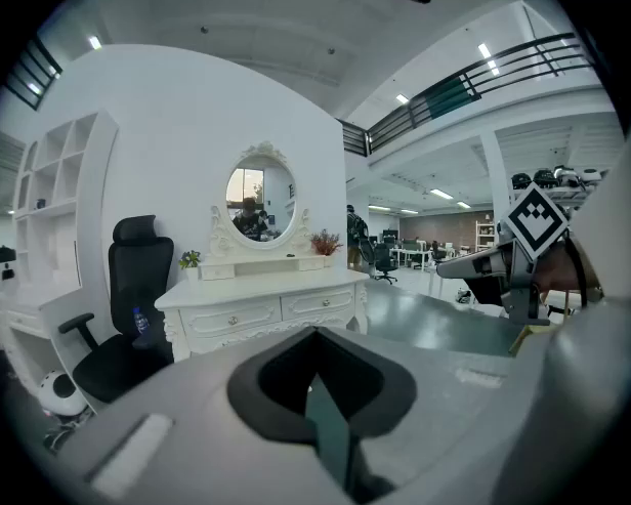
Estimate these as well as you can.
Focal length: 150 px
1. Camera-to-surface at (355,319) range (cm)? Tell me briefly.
Depth: 81.3 centimetres.
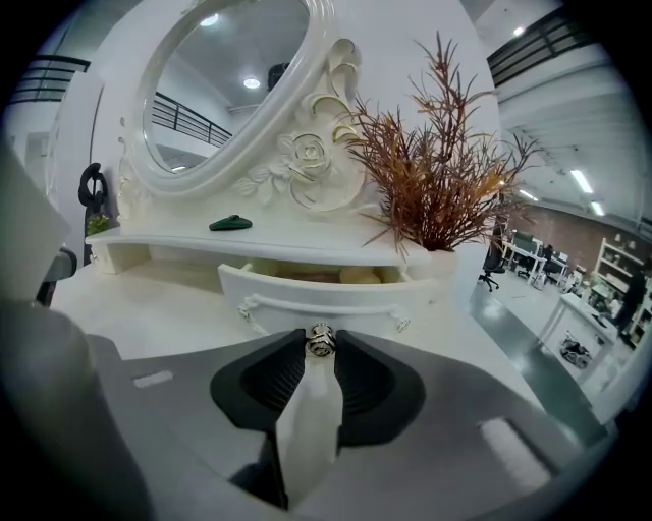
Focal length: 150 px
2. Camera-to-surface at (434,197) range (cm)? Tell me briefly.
Depth: 14.2 centimetres.
